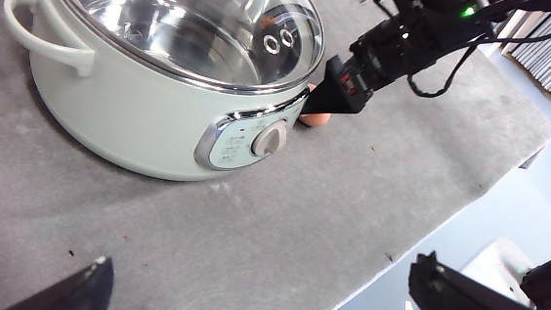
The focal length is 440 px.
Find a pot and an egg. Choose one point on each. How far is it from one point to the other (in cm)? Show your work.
Pot: at (154, 74), depth ≈ 30.6 cm
Egg: at (316, 121), depth ≈ 54.2 cm
Offset in the image plane ≈ 13.9 cm
Depth offset = 54.2 − 30.6 = 23.6 cm
Straight-line distance = √(offset in the image plane² + depth offset²) = √(13.9² + 23.6²) = 27.4 cm
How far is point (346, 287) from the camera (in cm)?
43.3
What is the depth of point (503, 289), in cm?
51.1
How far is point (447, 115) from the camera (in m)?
0.714
